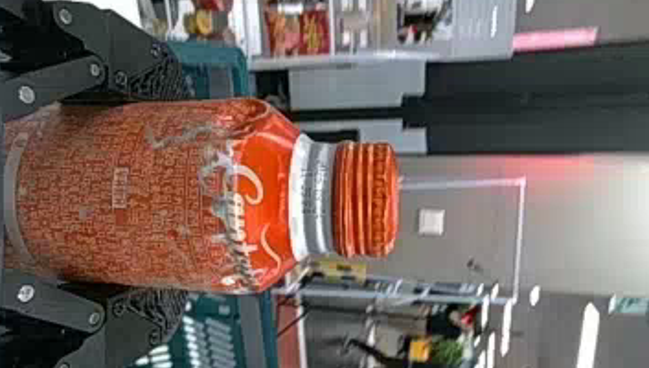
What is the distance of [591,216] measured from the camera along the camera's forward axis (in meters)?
1.883

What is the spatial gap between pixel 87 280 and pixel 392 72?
2.021 metres

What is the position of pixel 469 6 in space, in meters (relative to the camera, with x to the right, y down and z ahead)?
(0.479, -0.584, 1.303)

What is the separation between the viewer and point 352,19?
1.202 metres

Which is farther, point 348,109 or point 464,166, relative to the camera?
point 464,166

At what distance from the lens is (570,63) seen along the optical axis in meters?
1.191

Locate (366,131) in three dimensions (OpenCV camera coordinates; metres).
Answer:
(0.229, -0.279, 2.133)

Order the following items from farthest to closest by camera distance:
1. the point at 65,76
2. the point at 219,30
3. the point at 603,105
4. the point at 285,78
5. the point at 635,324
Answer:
the point at 635,324, the point at 285,78, the point at 219,30, the point at 603,105, the point at 65,76

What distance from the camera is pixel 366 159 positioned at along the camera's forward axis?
0.130m

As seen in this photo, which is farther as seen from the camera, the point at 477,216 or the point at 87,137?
the point at 477,216

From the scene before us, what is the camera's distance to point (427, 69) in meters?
1.333

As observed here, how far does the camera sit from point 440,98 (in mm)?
1243

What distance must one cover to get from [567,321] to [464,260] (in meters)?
2.597

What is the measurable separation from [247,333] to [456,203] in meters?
1.780

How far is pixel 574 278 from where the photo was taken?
197.4 centimetres

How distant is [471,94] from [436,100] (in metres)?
0.107

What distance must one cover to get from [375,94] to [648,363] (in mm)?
3212

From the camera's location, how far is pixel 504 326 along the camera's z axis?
423.0cm

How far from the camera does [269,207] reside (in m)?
0.120

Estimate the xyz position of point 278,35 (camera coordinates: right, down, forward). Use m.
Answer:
(-0.156, -0.507, 1.380)

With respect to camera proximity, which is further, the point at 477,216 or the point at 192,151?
the point at 477,216

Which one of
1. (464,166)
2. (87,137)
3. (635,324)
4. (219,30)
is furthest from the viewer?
(635,324)

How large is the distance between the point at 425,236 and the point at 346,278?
1.727ft
